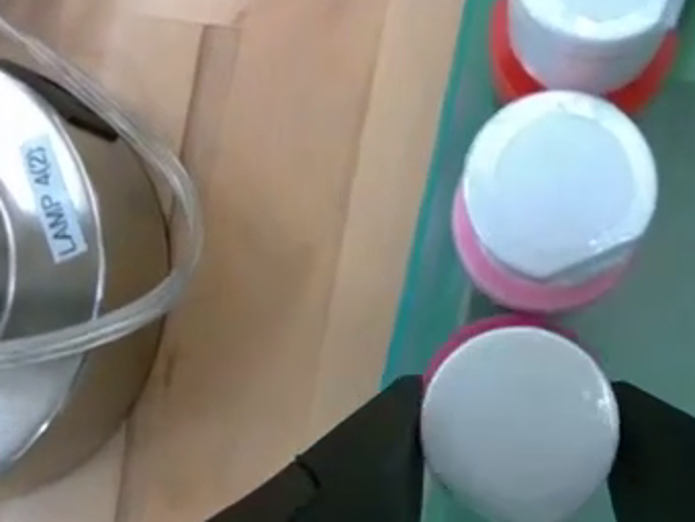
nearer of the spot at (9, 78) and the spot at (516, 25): spot at (516, 25)
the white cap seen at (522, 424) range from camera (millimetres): 84
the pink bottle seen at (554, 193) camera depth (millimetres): 86
